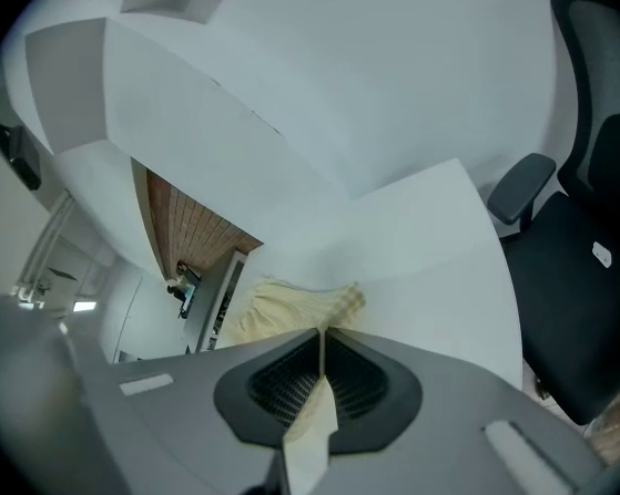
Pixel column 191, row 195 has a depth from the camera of 19.0 inches.
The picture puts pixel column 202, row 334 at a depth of 36.7 inches.
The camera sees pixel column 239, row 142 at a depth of 11.4 inches.
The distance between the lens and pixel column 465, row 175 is 7.4 inches.
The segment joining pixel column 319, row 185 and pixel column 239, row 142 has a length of 7.4 inches.
